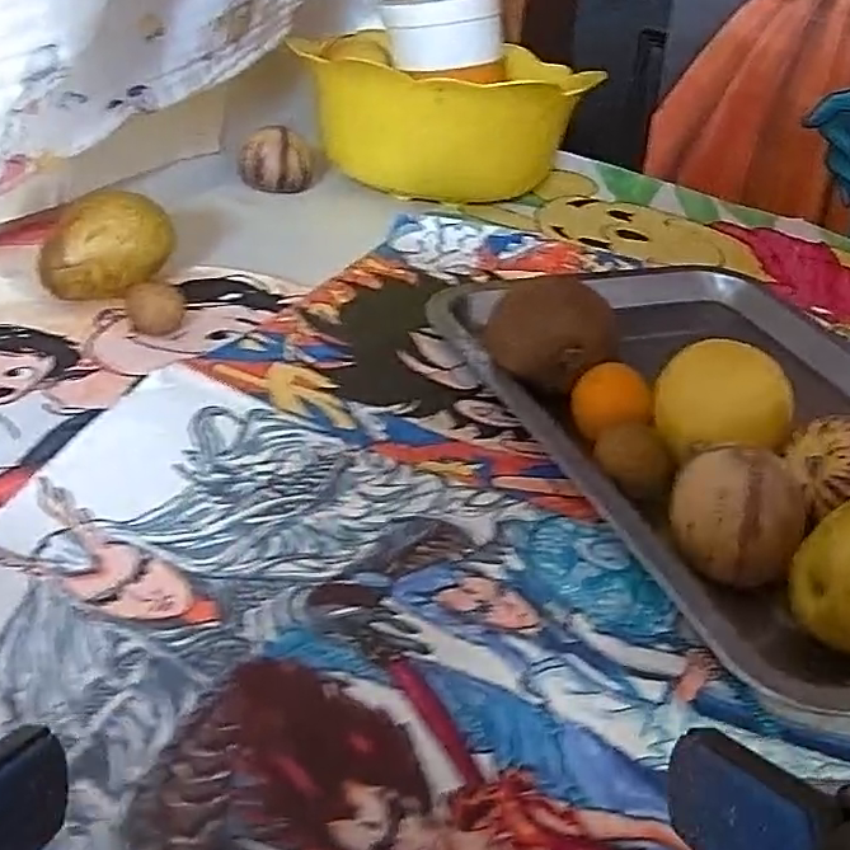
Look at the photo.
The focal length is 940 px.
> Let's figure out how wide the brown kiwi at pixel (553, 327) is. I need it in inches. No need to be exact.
2 in.
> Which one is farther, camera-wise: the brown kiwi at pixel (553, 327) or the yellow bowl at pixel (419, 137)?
The yellow bowl.
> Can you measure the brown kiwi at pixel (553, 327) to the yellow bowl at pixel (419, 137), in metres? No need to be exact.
0.26 m.
